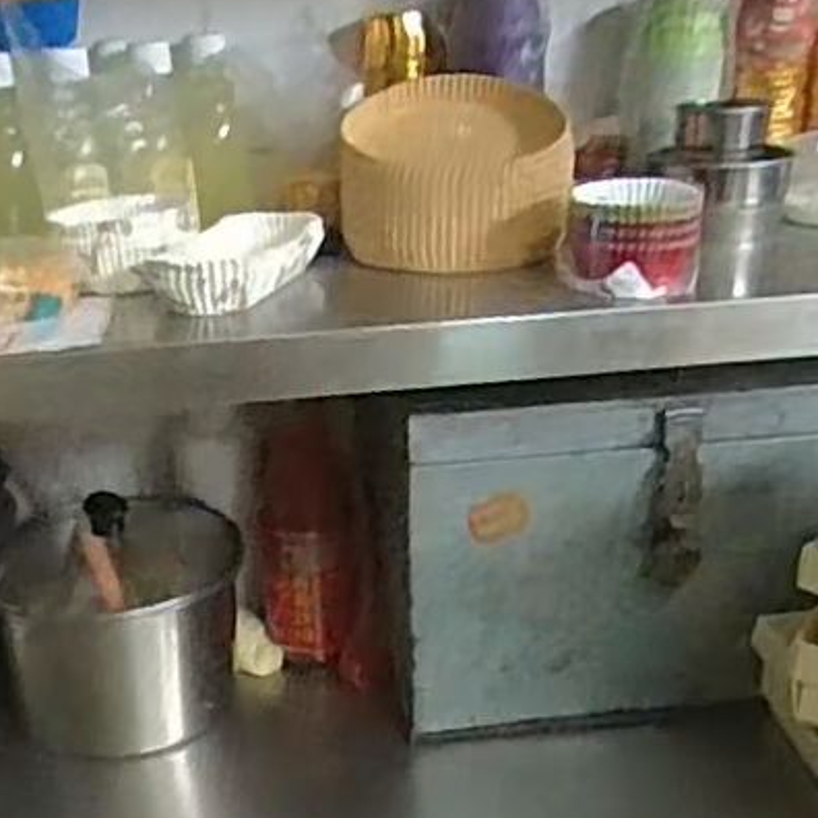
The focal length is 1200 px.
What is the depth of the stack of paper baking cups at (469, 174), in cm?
78.2
